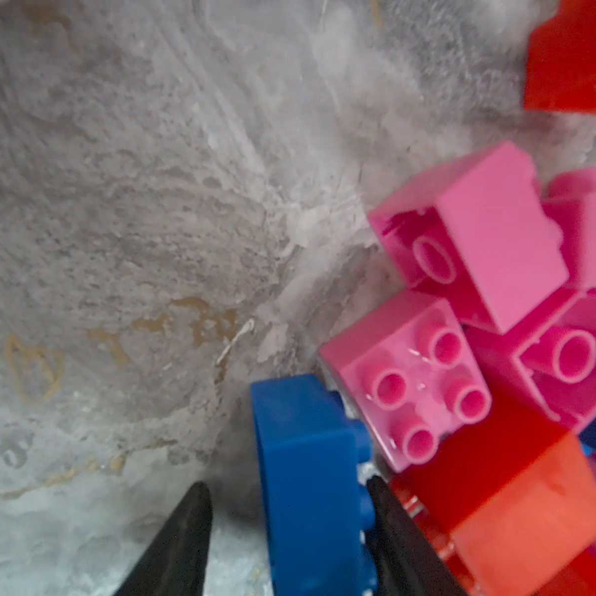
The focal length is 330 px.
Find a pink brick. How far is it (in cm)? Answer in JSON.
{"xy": [400, 358], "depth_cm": 8.1}
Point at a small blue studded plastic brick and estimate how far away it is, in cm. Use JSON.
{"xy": [314, 445], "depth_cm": 6.8}
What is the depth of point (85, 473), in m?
0.090
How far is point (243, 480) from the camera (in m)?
0.099
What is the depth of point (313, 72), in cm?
8.5
